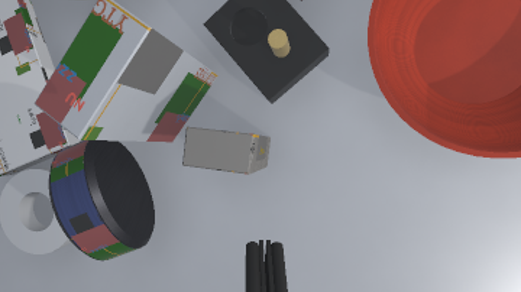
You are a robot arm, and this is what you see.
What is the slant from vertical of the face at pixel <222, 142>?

90°

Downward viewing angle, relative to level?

83°

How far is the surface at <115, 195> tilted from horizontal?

90°

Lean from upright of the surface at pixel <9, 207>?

90°

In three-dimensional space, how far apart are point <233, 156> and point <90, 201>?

3.7 inches

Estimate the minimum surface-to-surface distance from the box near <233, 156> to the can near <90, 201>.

2.3 inches

